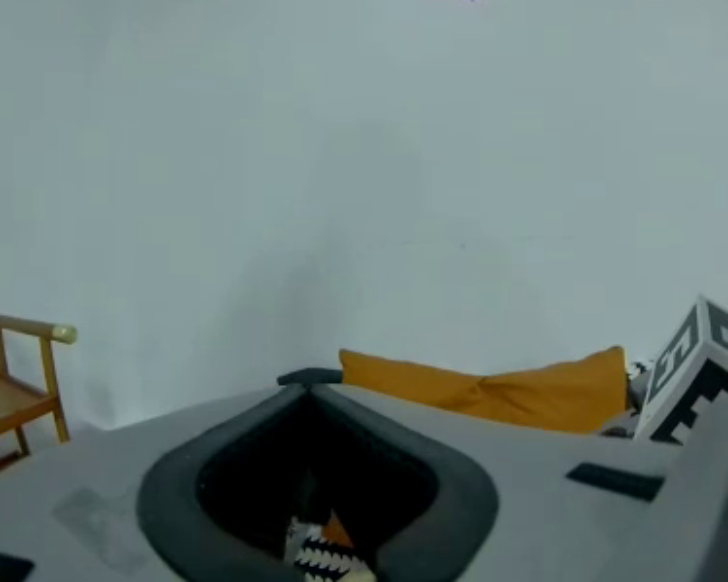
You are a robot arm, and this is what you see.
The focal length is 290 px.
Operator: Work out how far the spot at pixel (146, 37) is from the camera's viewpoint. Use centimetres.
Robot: 48.4
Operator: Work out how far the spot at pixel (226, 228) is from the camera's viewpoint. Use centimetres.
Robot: 59.5
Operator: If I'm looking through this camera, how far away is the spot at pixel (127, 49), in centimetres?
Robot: 48.3
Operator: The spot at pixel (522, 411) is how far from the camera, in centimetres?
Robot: 44.0
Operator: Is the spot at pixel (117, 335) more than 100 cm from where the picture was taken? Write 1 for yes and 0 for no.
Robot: 0
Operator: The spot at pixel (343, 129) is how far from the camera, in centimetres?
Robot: 56.4
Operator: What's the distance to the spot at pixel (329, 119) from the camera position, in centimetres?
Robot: 56.0
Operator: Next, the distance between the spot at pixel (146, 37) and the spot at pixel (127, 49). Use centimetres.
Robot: 7.3
